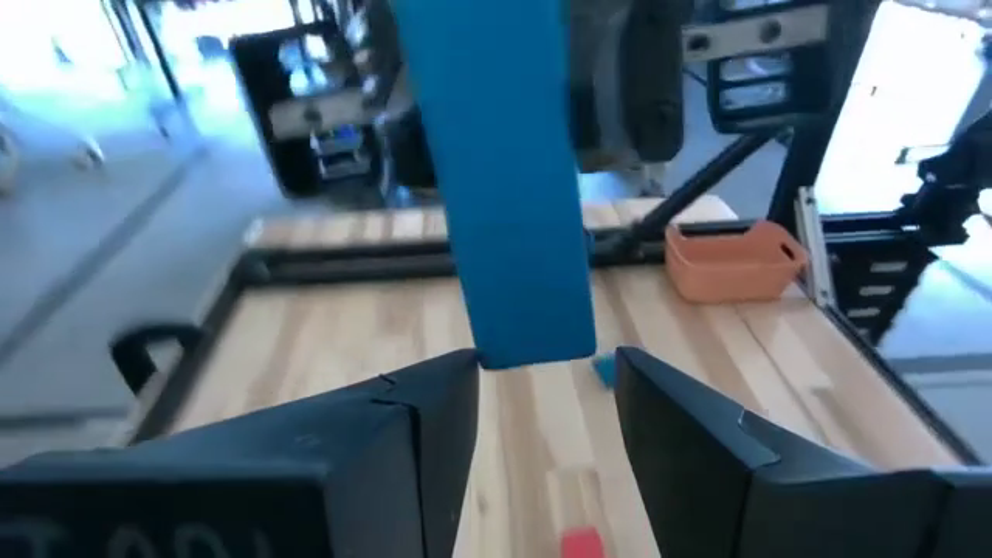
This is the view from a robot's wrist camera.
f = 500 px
Homework: given the wrist camera view, must the robot's hand move up or down to point directly at the blue bar at x=512, y=186? Answer: Up from the camera's view.
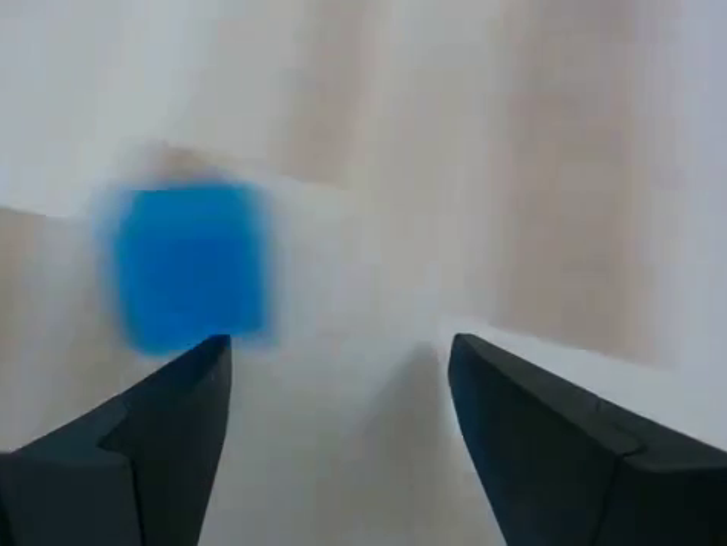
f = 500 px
Homework: given the wrist camera view, must the robot's hand move up or down to point directly at the block at x=187, y=267? Answer: Up from the camera's view.
